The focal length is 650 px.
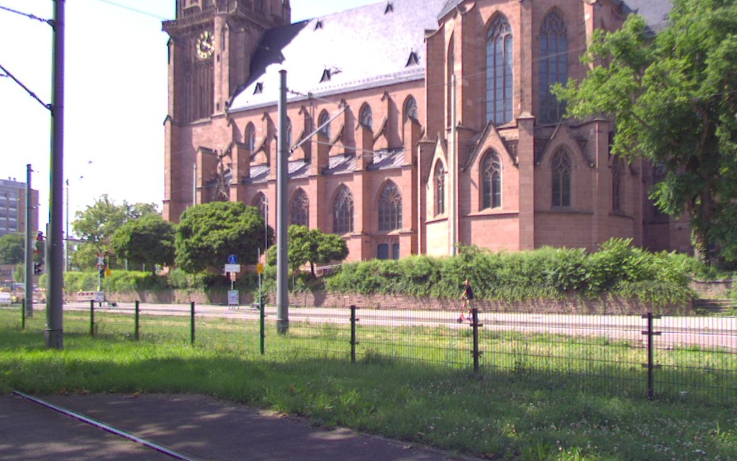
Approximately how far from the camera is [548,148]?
4128 cm

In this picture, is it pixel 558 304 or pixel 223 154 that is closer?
pixel 558 304

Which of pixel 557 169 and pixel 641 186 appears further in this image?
pixel 641 186

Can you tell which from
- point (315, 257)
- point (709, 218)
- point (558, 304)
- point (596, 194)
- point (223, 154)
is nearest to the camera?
point (558, 304)

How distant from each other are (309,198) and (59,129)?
47465 mm

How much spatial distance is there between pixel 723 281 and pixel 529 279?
9231 millimetres

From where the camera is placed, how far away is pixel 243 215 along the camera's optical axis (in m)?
52.7

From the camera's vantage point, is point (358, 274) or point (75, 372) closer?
point (75, 372)

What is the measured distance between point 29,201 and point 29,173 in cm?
130

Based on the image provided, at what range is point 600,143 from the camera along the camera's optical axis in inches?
1625

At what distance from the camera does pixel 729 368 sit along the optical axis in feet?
35.5

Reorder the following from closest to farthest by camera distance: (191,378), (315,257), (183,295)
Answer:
1. (191,378)
2. (315,257)
3. (183,295)

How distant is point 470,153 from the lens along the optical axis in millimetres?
43684

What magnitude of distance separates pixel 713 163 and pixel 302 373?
28933mm

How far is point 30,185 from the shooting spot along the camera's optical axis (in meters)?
32.6

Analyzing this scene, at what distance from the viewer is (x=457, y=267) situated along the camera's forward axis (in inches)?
1430

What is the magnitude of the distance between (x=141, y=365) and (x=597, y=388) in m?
7.86

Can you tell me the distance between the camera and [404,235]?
55.9 m

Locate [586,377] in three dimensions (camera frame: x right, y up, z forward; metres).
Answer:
(3.22, -2.10, 9.37)

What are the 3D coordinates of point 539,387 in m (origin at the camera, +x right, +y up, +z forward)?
(2.28, -2.03, 8.50)

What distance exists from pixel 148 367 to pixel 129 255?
49520 millimetres

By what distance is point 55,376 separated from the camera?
10.1 m

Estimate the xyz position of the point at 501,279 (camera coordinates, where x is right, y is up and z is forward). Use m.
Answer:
(7.08, -2.54, 34.28)
